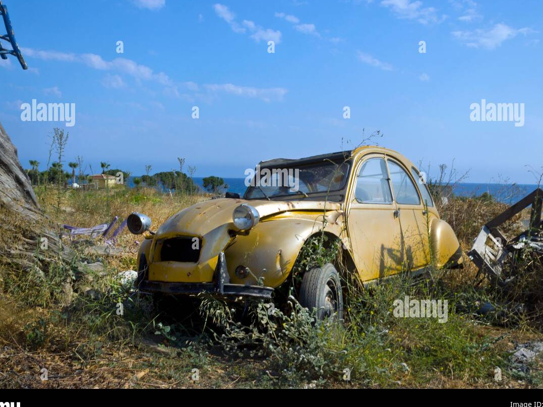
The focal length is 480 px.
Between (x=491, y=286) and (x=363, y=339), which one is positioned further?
(x=491, y=286)

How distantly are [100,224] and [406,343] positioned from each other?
6.37m

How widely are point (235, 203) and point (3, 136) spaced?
12.3 ft

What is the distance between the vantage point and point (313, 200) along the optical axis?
491 cm

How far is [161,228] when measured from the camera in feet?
14.5

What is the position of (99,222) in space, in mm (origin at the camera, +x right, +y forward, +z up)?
(-3258, 9057, -365)

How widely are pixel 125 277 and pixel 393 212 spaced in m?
3.22

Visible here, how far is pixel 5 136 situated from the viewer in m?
6.48

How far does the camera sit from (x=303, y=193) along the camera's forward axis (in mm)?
5281

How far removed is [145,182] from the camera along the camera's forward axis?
14250 mm

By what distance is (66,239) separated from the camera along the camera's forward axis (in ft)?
21.1

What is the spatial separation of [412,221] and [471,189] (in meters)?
4.85

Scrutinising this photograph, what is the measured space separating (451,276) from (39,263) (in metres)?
5.32

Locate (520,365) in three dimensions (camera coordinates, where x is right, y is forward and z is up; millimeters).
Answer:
(2040, 3929, -1331)

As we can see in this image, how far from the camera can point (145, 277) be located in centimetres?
437

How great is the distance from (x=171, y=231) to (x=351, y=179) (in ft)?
6.45

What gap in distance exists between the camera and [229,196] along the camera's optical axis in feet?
18.8

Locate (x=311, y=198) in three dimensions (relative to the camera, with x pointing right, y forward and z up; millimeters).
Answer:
(420, 5054, 51)

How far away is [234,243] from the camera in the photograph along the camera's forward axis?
4228 mm

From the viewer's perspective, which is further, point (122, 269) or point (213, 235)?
point (122, 269)
